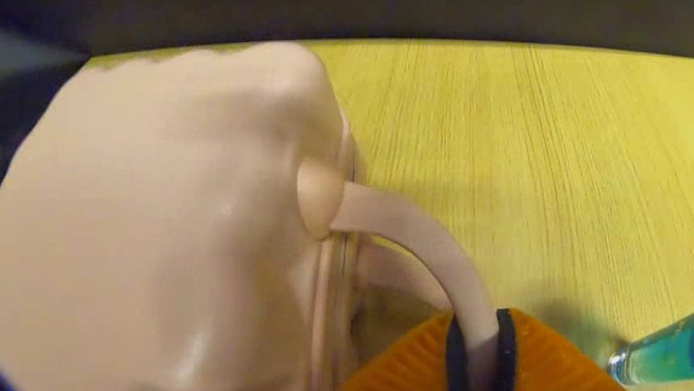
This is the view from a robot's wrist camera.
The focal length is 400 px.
[request] Looking at this photo, what's the depth of point [422, 187] (m)? Digits only.
[reply] 0.31
[request] Find the distance between point [654, 173] and the camera. In m, please. Digits only.
[reply] 0.26
[request] If you stretched a string from the wooden table at [584, 155] straight to point [658, 348], how long would it be (m)? Digits only. If it isn't there, say 'skip'.
[reply] 0.21
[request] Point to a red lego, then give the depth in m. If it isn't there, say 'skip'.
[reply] skip
